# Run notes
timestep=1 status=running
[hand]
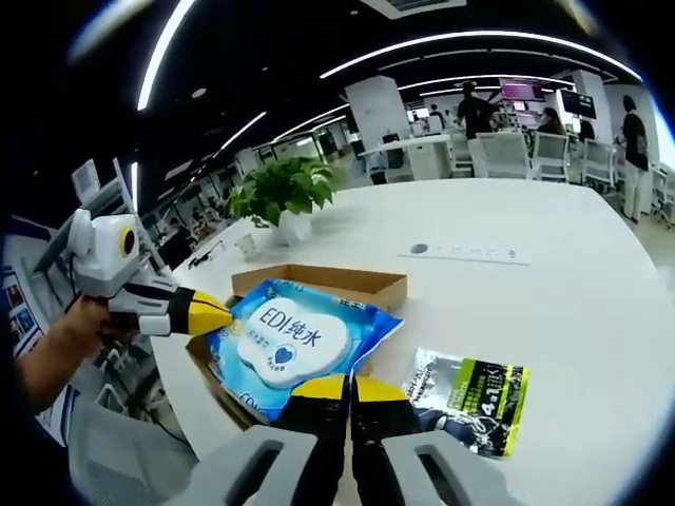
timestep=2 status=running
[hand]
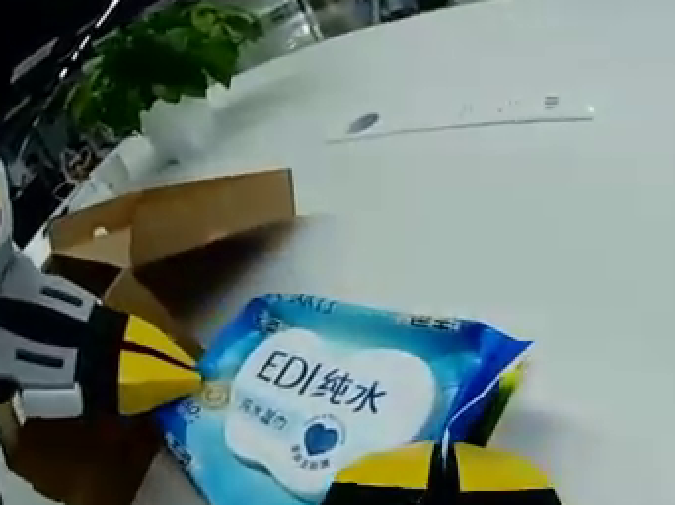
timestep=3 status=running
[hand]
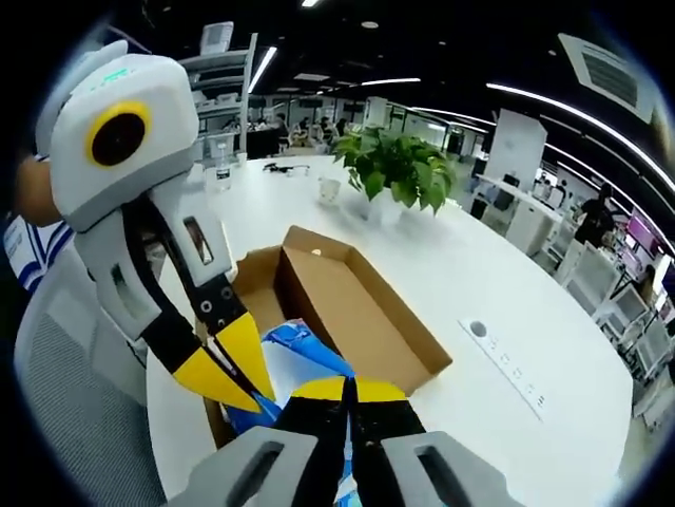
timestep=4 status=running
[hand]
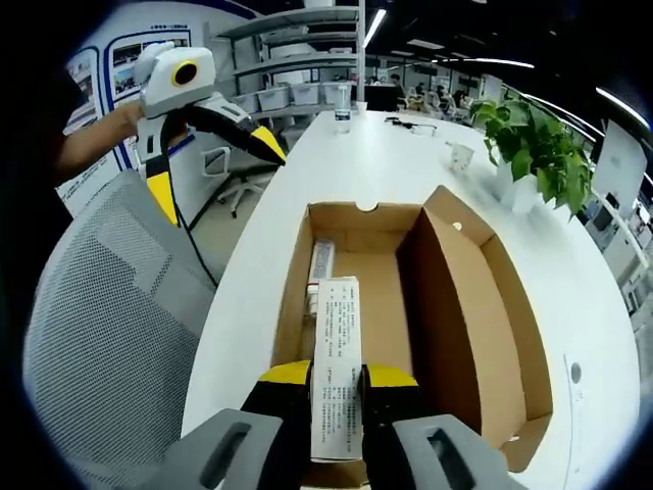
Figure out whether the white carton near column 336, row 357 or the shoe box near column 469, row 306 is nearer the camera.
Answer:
the white carton
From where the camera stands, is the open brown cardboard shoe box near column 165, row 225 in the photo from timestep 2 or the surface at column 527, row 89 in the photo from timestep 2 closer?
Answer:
the open brown cardboard shoe box near column 165, row 225 in the photo from timestep 2
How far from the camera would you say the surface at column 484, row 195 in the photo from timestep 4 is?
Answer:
46.3 centimetres
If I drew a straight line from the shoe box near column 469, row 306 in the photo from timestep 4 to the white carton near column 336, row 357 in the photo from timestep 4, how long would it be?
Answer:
14.0 centimetres
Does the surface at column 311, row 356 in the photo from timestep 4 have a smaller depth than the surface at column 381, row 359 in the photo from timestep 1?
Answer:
yes
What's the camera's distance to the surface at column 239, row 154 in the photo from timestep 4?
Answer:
160.5 centimetres
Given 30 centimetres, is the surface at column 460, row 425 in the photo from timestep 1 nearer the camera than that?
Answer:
yes
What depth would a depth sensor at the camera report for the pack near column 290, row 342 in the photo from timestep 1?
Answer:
16.1 centimetres
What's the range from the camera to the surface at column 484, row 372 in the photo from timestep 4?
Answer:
12.9 centimetres
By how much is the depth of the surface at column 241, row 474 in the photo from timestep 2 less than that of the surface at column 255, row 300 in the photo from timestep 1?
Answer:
5.7 centimetres
